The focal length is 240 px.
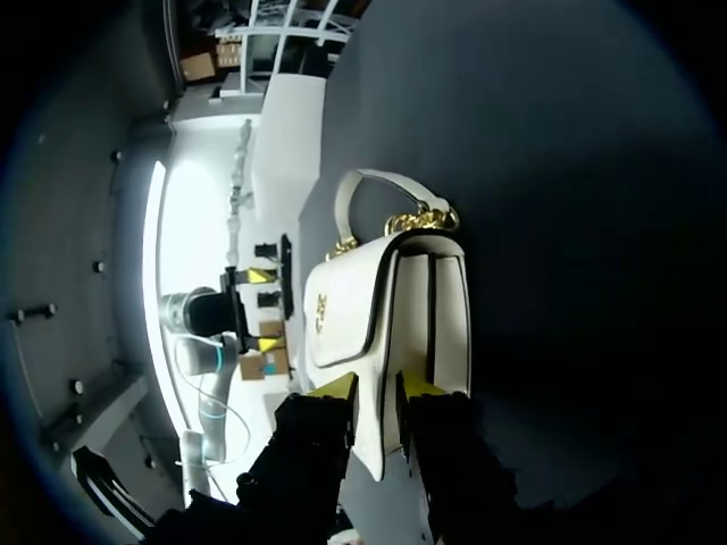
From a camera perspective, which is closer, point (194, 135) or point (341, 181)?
point (341, 181)

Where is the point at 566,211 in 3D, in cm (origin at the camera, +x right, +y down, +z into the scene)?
(7.5, -2.7, 7.0)

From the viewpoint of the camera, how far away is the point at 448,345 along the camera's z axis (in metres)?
0.125

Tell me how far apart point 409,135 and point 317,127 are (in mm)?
390

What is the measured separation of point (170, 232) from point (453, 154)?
3.241m

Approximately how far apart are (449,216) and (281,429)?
0.429ft

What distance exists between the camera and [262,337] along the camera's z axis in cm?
32.8

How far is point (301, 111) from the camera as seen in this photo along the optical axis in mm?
423

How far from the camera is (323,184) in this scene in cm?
42.5

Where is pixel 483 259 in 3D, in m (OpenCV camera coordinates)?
(0.055, -0.011, 0.113)

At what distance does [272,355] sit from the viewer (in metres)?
2.342

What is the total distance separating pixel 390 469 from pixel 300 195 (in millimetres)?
578

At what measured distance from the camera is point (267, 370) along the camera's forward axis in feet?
7.565

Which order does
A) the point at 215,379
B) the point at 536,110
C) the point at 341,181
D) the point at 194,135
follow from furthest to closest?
the point at 194,135 > the point at 215,379 > the point at 341,181 > the point at 536,110

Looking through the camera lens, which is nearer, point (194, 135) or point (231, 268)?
point (231, 268)

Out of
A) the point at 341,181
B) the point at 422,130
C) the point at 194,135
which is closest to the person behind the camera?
the point at 422,130

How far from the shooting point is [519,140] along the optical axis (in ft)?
0.272

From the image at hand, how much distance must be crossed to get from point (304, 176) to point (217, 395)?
1.935ft

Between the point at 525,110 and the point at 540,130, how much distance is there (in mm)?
14

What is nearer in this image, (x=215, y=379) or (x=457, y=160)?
(x=457, y=160)

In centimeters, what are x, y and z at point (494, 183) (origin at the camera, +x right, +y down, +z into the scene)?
(5.9, -4.8, 10.1)

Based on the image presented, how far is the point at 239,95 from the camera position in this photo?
7.064 ft

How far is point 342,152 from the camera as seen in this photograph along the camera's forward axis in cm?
31.8
